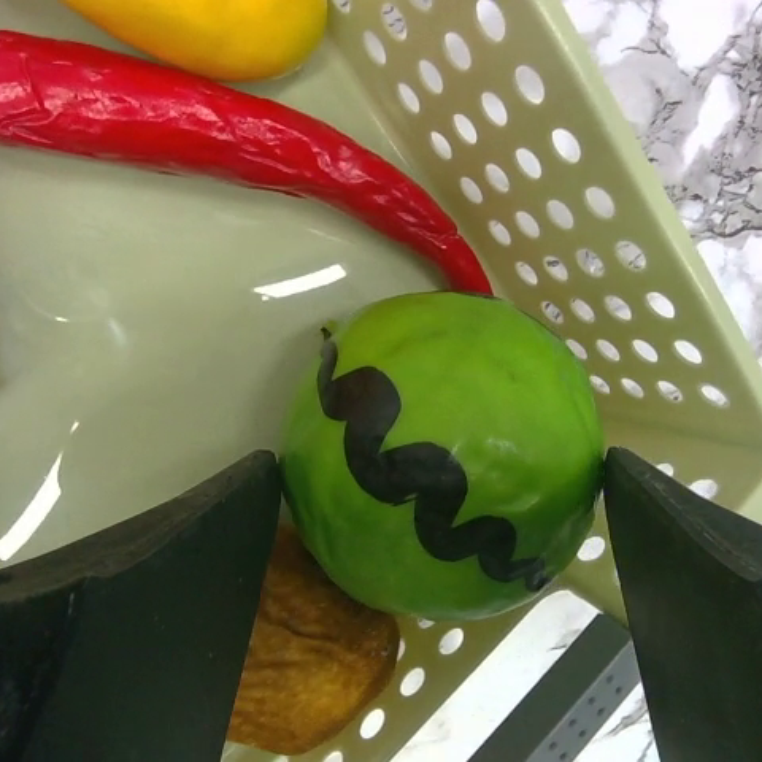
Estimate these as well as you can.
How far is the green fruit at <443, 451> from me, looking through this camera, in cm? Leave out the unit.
12.1
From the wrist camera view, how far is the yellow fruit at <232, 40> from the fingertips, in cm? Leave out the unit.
10.9
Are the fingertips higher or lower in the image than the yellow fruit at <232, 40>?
lower
